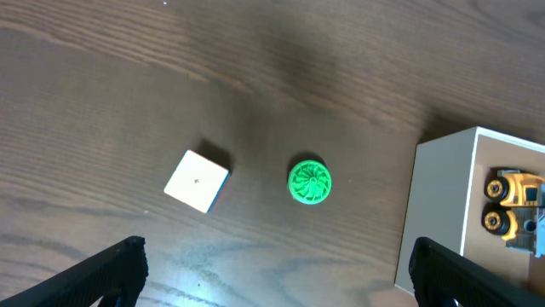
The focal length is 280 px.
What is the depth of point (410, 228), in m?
0.347
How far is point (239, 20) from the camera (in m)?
0.380
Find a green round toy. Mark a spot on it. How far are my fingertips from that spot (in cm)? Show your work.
Where the fingertips would meet: at (271, 251), depth ≈ 9.5 cm
Green round toy: at (309, 179), depth ≈ 32.7 cm
Forward = object depth - fingertip depth = 32.7 - 9.5 = 23.2 cm
Right of the fingertips ≈ 4.3 cm
Down from the fingertips ≈ -0.3 cm
Distance = sqrt(forward^2 + right^2 + down^2) = sqrt(23.2^2 + 4.3^2 + (-0.3)^2) = 23.6 cm
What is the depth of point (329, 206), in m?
0.352
